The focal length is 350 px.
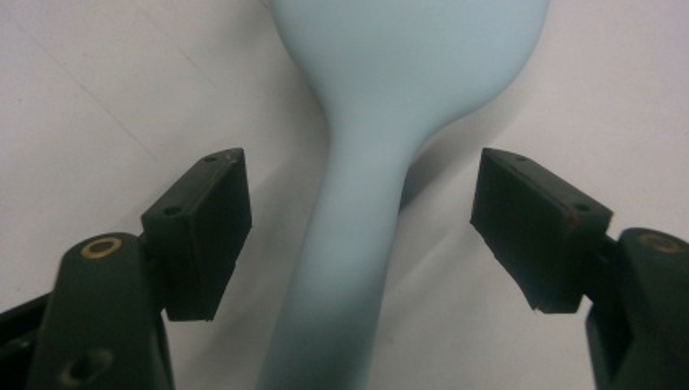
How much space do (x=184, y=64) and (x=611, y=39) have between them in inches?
5.92

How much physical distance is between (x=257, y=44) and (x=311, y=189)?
5.1 centimetres

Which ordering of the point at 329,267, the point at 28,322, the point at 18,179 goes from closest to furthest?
the point at 28,322 < the point at 329,267 < the point at 18,179

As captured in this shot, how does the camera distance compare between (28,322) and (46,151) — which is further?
(46,151)

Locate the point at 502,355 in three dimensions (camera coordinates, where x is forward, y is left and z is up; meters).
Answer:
(0.114, -0.051, -0.052)

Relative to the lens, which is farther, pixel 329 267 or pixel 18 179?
pixel 18 179

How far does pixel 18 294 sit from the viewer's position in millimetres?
102

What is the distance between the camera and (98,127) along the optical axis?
0.354ft

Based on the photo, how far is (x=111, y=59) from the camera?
0.110m

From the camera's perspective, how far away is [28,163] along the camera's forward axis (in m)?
0.105

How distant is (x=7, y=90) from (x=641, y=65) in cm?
21.2

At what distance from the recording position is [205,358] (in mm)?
105

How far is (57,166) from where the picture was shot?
0.347 ft

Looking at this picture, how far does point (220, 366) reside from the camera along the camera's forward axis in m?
0.105

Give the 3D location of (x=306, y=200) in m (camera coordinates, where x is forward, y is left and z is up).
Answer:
(0.112, 0.012, -0.002)

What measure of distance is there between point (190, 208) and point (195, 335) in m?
0.058

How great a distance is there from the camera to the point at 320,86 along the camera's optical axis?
3.45 inches

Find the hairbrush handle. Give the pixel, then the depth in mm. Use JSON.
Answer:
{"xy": [350, 268], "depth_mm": 83}
